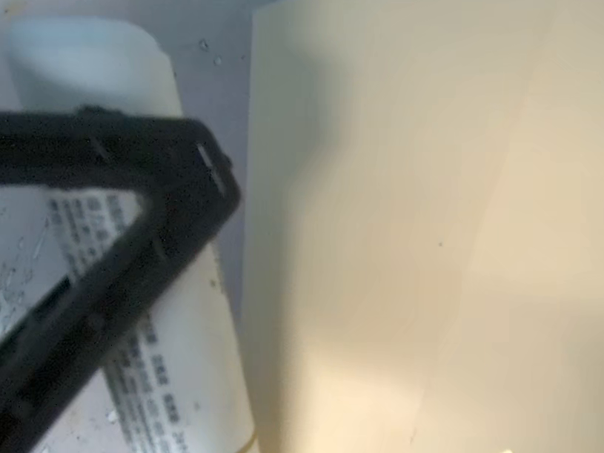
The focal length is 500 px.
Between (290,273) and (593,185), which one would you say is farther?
(290,273)

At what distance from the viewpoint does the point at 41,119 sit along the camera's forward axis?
3.51 inches

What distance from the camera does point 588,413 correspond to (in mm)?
75

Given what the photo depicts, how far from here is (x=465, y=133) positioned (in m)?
0.105

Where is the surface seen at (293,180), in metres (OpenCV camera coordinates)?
(-0.001, -0.010, 0.140)

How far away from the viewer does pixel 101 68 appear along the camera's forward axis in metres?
0.100

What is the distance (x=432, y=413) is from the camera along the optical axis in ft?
0.319

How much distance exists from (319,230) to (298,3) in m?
0.059

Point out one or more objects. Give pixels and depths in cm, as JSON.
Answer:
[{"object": "envelope", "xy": [496, 253], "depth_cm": 9.5}, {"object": "white glue stick", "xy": [188, 361], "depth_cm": 10.4}]

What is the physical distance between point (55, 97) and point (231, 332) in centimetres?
4.7

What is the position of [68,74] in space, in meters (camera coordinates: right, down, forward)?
(-0.034, -0.021, 0.099)

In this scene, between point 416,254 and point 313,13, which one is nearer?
point 416,254

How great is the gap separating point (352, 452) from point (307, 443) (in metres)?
0.014

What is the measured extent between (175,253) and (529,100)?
0.071m

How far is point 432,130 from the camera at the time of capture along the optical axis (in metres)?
0.112

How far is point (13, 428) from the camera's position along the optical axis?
3.32 inches

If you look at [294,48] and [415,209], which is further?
[294,48]

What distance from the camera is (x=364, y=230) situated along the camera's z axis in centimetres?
12.0
